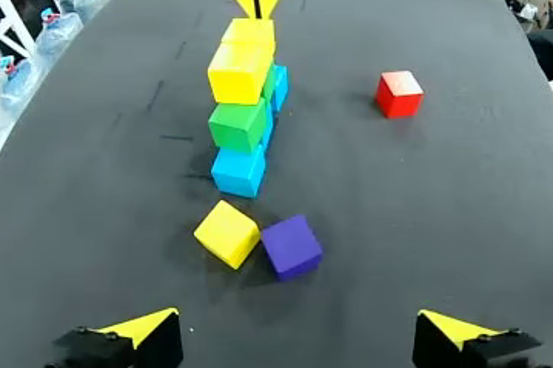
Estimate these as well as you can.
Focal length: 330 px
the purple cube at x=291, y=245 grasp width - 3.2 cm.
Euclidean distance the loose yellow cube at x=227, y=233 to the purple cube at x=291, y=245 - 4.2 cm.
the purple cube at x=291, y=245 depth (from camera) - 20.0 cm.
